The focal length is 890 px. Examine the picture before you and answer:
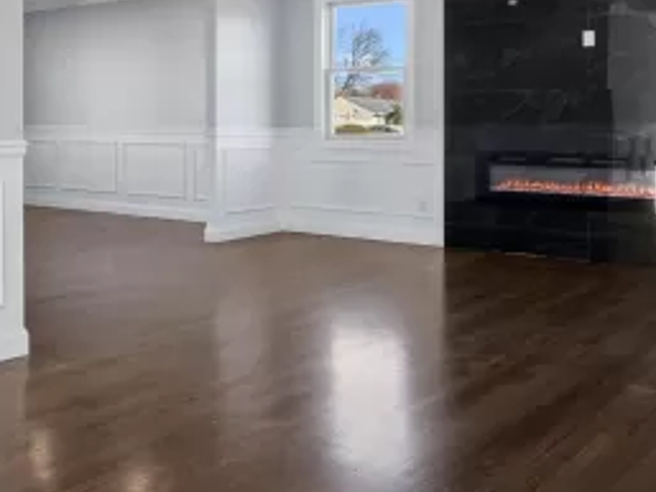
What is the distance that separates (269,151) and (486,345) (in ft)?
14.6

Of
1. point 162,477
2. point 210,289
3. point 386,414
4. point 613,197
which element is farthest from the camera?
point 613,197

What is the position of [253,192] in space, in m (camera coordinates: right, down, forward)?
(-0.70, -0.52, 8.28)

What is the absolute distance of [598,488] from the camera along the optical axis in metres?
2.77

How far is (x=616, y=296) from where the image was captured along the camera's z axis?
559cm

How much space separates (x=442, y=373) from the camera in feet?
12.9

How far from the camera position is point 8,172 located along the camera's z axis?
158 inches

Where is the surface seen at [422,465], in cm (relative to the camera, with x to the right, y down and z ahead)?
(29, 67, 292)

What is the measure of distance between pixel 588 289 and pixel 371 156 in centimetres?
270

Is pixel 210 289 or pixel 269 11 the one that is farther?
pixel 269 11

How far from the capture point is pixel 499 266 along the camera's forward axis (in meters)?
6.68

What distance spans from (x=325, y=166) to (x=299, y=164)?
0.29 meters

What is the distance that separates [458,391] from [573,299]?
6.82ft

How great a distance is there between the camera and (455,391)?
3.68 meters

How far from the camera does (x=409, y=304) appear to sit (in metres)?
5.32

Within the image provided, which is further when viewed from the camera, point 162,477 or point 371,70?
point 371,70

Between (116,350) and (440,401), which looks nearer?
(440,401)

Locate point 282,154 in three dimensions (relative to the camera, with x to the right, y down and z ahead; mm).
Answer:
(-448, -900, 8490)

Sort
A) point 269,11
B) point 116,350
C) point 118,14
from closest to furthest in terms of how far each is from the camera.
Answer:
point 116,350 < point 269,11 < point 118,14

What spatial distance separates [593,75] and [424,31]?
150 cm

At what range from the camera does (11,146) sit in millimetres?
3998

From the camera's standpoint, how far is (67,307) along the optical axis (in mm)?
5200

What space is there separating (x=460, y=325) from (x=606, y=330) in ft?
2.39
